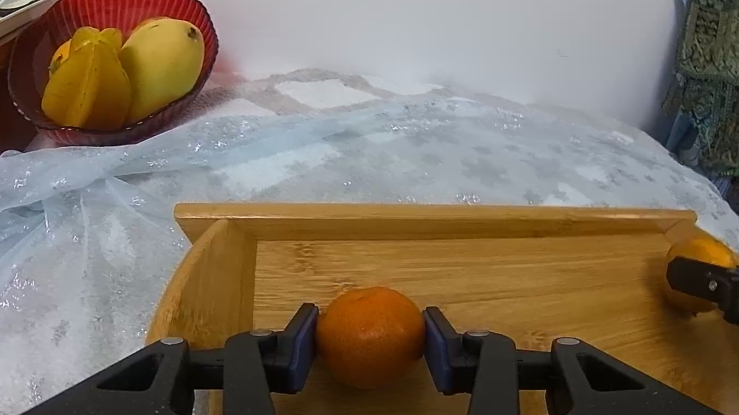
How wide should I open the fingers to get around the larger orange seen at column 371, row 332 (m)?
0.037

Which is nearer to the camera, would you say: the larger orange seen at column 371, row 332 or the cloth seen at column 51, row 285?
larger orange

